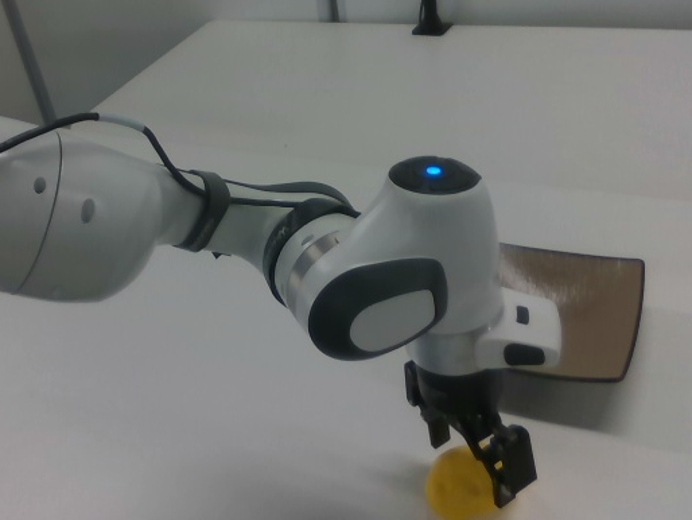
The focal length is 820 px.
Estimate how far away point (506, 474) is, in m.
0.72
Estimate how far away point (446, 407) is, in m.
0.72
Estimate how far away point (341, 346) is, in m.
0.61
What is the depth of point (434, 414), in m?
0.79
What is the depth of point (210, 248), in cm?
68.0
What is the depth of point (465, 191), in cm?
60.8
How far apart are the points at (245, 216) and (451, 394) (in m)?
0.24
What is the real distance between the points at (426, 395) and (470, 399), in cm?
4.2
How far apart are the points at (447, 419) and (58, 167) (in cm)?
47.2
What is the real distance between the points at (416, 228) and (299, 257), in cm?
9.4
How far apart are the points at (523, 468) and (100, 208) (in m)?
0.47
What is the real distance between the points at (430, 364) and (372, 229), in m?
0.15
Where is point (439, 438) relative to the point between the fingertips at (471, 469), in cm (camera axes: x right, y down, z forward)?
-2.5, -2.2, 2.9
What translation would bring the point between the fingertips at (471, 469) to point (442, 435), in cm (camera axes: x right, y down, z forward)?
-2.3, -2.4, 3.0
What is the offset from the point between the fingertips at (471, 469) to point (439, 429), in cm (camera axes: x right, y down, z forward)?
-2.7, -3.3, 2.4
